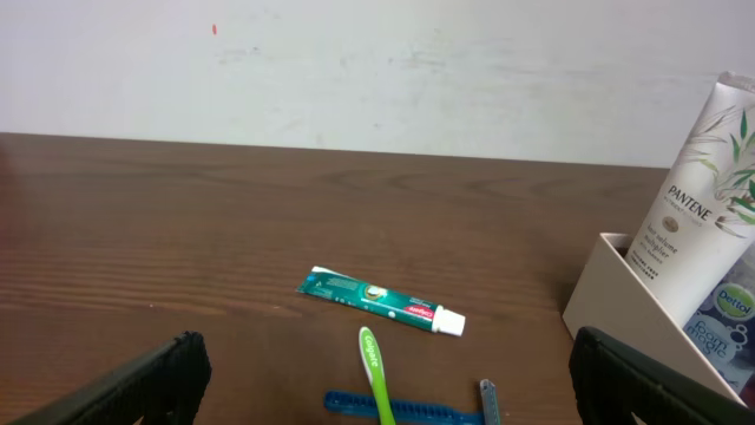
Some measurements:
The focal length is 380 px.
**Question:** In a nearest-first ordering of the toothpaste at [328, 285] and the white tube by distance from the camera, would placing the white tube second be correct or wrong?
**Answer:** wrong

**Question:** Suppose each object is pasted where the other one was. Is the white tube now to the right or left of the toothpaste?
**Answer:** left

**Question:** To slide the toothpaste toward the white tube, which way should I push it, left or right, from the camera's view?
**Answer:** right

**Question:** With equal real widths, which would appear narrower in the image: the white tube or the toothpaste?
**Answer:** the toothpaste

